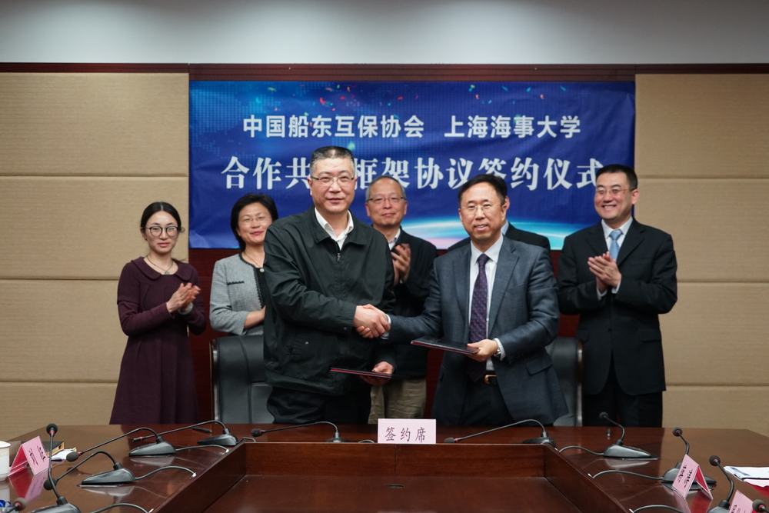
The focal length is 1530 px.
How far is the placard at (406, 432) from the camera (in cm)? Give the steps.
Edge pixels: (377, 430), (435, 431)
Real span across the line of sight ≈ 19.4 cm
Span in the image = √((435 − 377)² + (431 − 430)²) = 58 px
Distance from the camera = focal length × real span / span in the image = 1530 × 19.4 / 58 = 511.8 cm
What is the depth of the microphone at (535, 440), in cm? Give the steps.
Edge pixels: (445, 438), (555, 443)
Real span across the line of sight ≈ 34.6 cm
Span in the image = √((555 − 445)² + (443 − 438)²) = 110 px
Distance from the camera = focal length × real span / span in the image = 1530 × 34.6 / 110 = 481.3 cm
